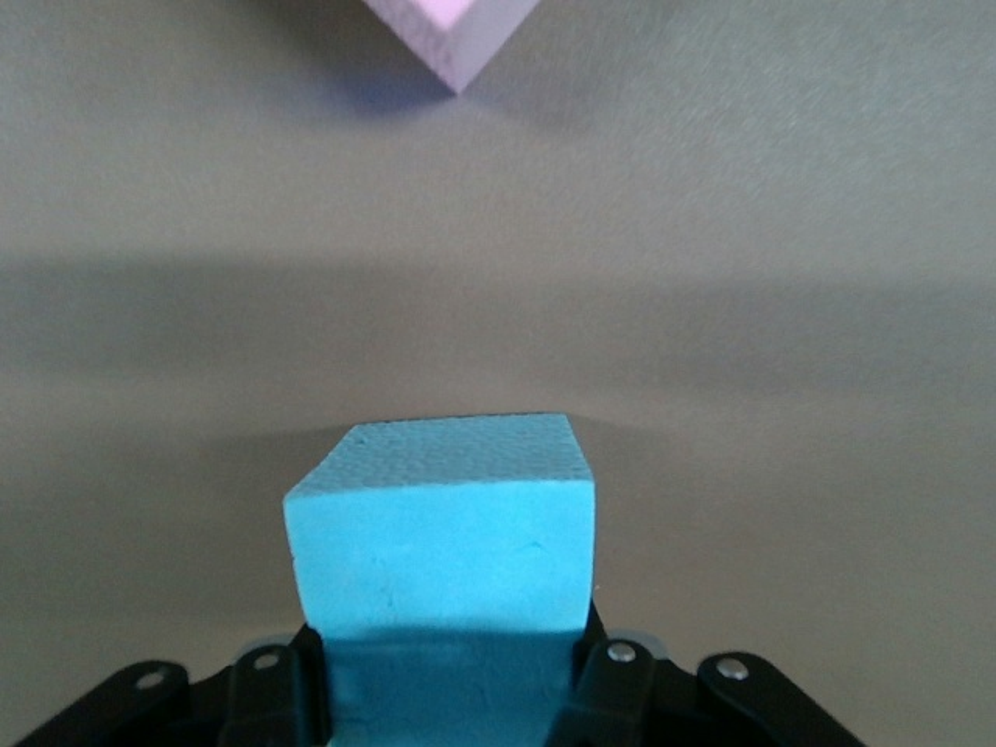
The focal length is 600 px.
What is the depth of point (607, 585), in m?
0.185
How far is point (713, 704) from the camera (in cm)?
10.3
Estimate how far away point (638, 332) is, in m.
0.163
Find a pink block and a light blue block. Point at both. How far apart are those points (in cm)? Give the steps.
Pink block: at (455, 35), depth ≈ 9.6 cm
Light blue block: at (441, 536), depth ≈ 11.0 cm
Offset across the image ≈ 8.4 cm
Depth offset = 11.0 − 9.6 = 1.4 cm
Straight-line distance = √(offset across the image² + depth offset²) = √(8.4² + 1.4²) = 8.5 cm
